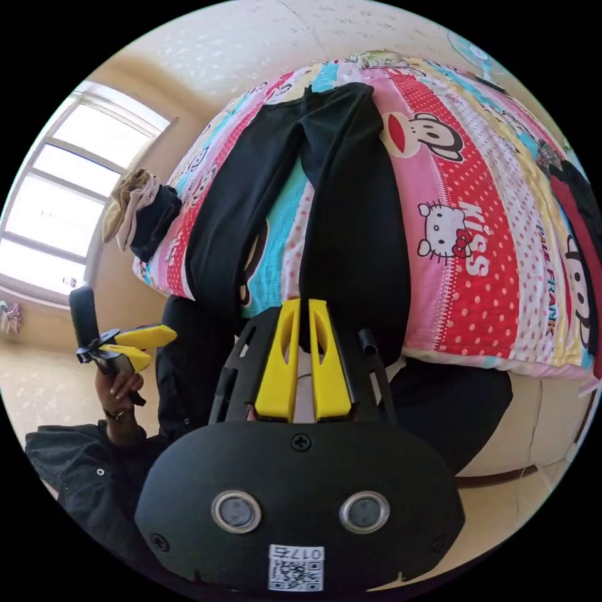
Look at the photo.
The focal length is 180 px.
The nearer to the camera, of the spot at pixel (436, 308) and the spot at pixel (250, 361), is the spot at pixel (250, 361).
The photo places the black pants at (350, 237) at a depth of 168 millimeters.
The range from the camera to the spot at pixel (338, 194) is 172 millimeters.
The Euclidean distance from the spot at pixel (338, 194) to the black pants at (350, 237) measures 58 millimeters.
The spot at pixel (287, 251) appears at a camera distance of 219 millimeters.
